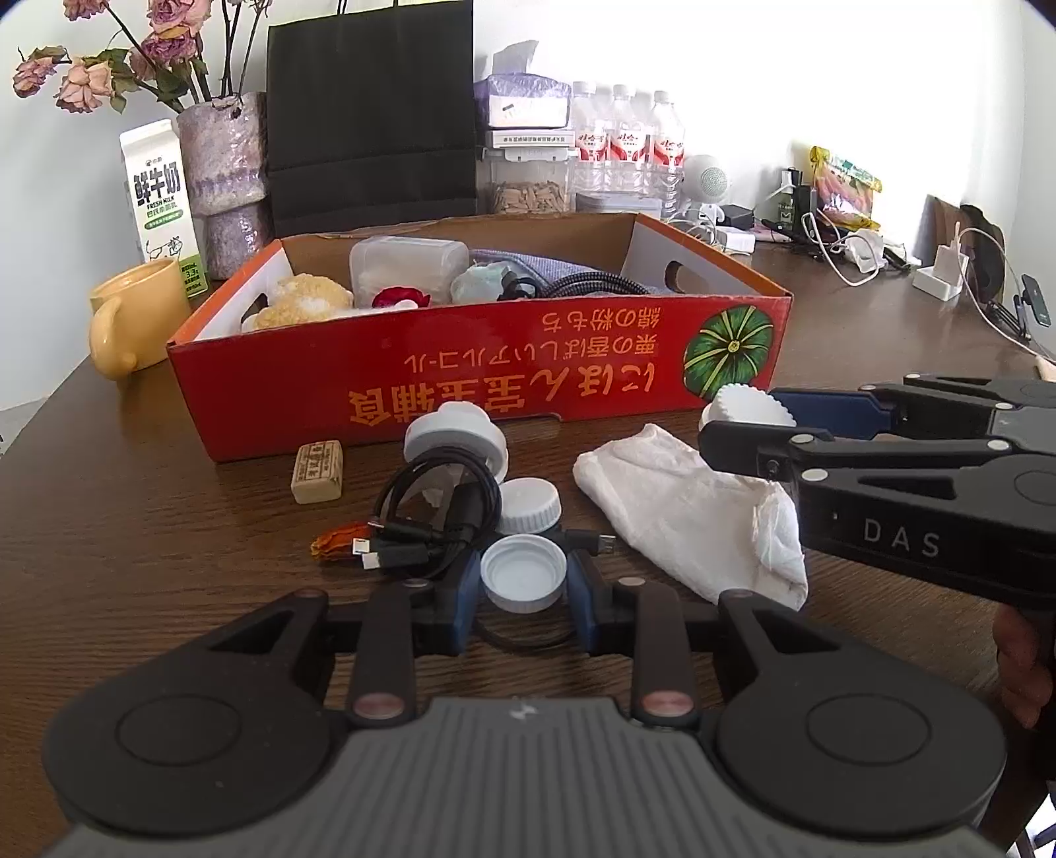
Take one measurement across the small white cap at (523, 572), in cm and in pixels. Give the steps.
Actual span ≈ 2.5 cm
Edge pixels: (523, 534), (523, 614)
Apparent span = 614 − 534 = 80 px
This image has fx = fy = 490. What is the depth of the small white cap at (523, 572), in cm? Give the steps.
Distance = focal length × actual span ÷ apparent span = 490 × 2.5 ÷ 80 = 15.3 cm
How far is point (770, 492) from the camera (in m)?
0.187
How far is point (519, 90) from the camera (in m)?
0.461
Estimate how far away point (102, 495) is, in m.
0.205
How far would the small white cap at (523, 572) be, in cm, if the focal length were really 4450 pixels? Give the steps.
Distance = focal length × actual span ÷ apparent span = 4450 × 2.5 ÷ 80 = 139.1 cm
